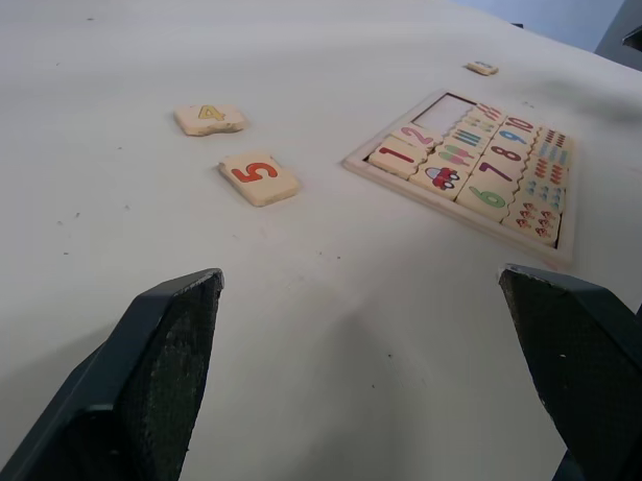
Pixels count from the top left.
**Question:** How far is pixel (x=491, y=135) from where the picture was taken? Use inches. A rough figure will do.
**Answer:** It's roughly 12 in from the lens.

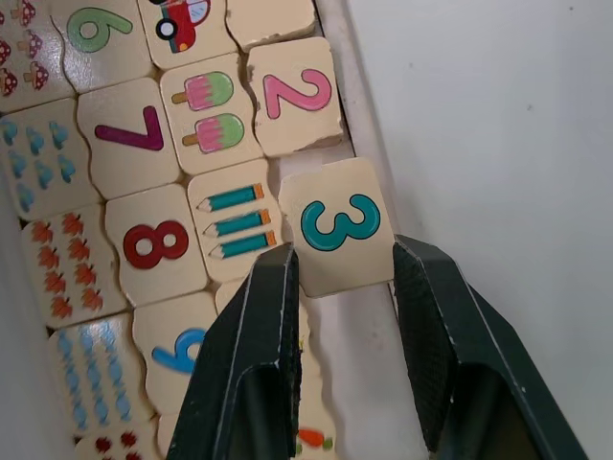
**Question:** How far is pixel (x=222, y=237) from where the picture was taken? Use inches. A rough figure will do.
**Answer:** It's roughly 5 in from the lens.

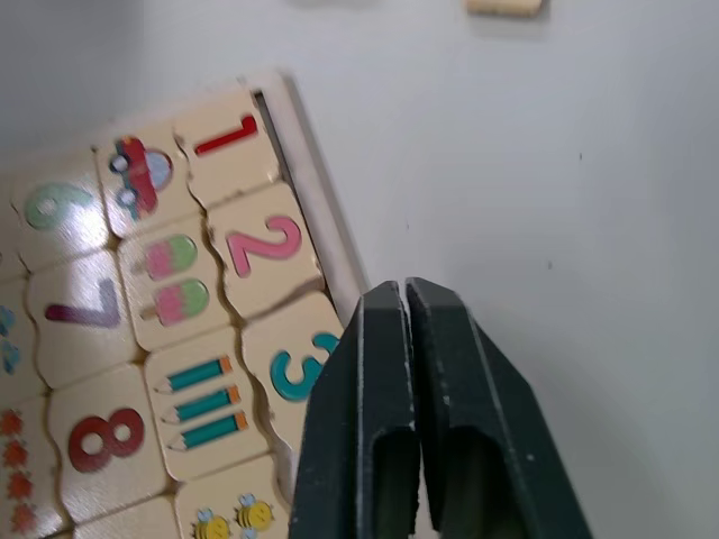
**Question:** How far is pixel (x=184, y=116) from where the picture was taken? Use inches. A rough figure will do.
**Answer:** It's roughly 6 in from the lens.

